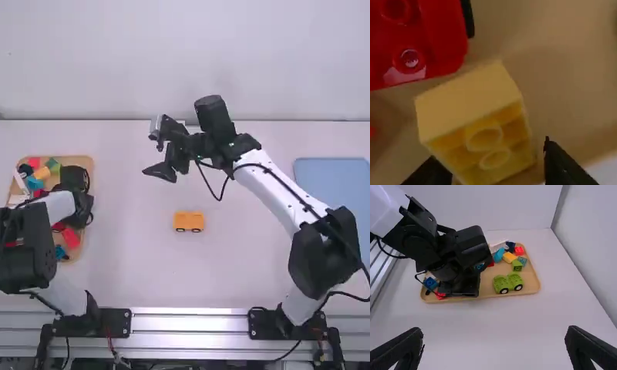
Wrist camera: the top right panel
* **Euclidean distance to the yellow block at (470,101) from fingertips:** 3.7 centimeters.
